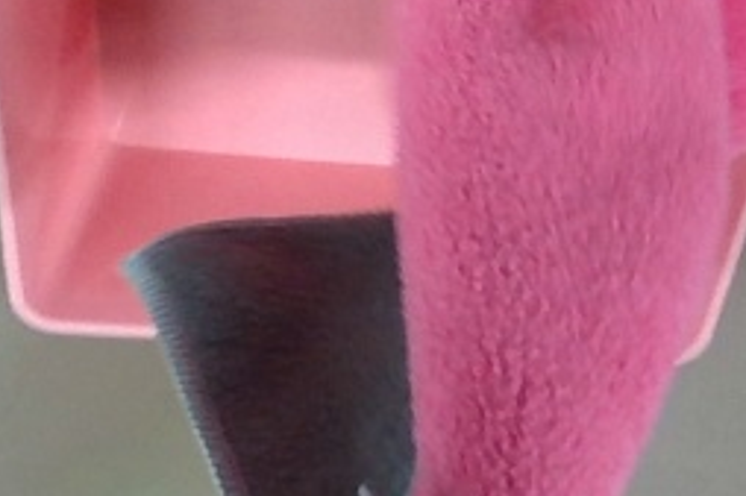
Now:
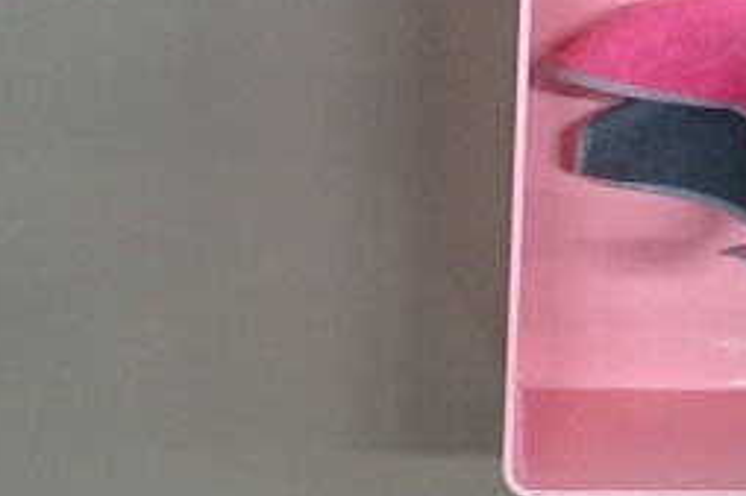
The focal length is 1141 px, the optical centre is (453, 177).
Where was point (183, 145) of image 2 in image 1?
out of view
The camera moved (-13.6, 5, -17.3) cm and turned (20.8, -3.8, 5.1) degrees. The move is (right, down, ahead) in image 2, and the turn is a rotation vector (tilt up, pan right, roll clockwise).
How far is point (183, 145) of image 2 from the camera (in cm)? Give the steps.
Match in image 1: out of view, so can't triangulate
Depth ≈ 57.8 cm
